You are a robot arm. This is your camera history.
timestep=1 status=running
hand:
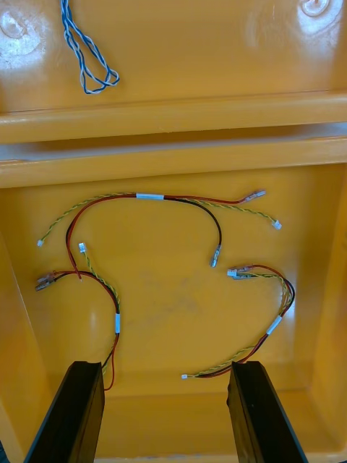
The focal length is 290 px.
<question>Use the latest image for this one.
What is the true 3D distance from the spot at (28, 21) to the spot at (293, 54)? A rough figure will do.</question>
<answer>187 mm.</answer>
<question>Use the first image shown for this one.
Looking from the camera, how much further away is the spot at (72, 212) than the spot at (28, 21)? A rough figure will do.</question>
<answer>53 mm.</answer>
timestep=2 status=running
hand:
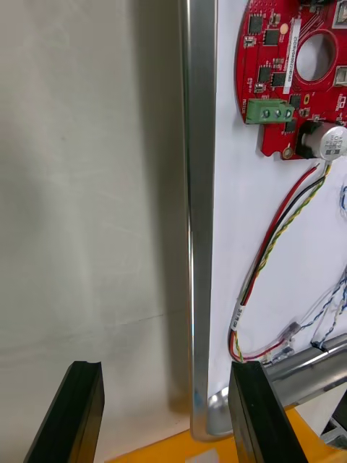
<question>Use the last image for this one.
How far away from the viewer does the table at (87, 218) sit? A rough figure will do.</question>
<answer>134 mm.</answer>
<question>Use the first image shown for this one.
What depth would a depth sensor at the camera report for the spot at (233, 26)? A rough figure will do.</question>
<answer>196 mm.</answer>
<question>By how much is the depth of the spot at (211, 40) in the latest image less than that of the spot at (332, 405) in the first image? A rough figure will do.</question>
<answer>187 mm.</answer>
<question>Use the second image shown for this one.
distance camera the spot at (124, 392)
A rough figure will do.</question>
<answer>209 mm.</answer>
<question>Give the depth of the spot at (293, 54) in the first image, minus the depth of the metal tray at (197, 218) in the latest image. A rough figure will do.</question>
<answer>73 mm.</answer>
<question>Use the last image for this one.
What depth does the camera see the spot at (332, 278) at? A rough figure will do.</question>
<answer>232 mm.</answer>
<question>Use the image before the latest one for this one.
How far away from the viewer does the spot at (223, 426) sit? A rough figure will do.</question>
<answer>303 mm.</answer>
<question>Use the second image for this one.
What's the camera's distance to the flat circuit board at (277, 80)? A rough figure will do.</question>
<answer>130 mm.</answer>
